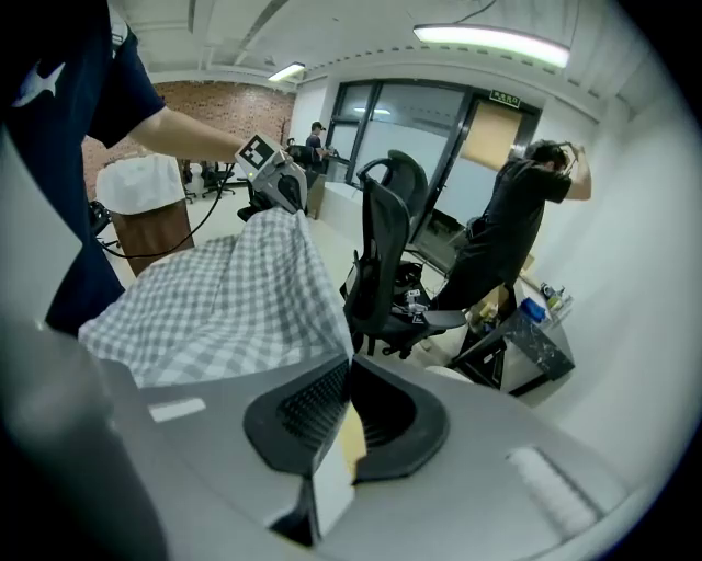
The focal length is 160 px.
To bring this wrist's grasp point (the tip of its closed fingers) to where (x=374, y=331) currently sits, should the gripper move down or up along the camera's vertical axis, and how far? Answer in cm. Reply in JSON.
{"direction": "down", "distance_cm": 19.2}

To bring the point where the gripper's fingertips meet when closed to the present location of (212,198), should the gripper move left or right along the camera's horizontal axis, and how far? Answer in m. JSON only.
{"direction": "left", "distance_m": 2.574}

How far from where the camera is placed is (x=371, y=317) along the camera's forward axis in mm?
684

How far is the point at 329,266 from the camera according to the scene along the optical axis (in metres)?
1.846

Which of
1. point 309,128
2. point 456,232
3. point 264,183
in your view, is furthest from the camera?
point 309,128

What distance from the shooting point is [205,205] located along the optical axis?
2143 millimetres

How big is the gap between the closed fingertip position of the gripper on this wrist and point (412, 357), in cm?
134.9

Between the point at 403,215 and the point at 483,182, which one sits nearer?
the point at 403,215

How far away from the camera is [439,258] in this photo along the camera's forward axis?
2.541m

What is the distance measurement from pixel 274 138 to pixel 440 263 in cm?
452.5

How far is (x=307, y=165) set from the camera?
148.9 cm

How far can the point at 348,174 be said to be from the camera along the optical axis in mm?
2961

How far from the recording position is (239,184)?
3.152 metres

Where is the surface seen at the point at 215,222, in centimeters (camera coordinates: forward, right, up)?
(188.0, -190.8, 72.6)

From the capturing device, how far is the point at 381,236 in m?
0.585

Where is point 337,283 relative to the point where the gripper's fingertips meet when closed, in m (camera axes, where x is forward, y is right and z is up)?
(1.562, -0.142, -0.033)

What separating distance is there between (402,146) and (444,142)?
0.661 meters

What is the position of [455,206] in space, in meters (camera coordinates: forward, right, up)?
(1.970, 1.425, 0.940)

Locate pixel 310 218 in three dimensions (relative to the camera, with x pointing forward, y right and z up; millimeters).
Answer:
(2690, -696, 955)

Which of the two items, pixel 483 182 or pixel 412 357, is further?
pixel 483 182

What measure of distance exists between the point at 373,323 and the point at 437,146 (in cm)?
252.1

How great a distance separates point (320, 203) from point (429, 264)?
2053 mm

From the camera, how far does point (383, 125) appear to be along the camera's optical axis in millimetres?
2173

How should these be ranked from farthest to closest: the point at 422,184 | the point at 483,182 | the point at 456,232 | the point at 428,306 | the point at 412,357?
the point at 456,232, the point at 483,182, the point at 412,357, the point at 428,306, the point at 422,184

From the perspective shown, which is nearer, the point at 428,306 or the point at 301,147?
the point at 428,306

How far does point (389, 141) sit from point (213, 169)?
3.410m

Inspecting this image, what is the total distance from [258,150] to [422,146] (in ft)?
8.583
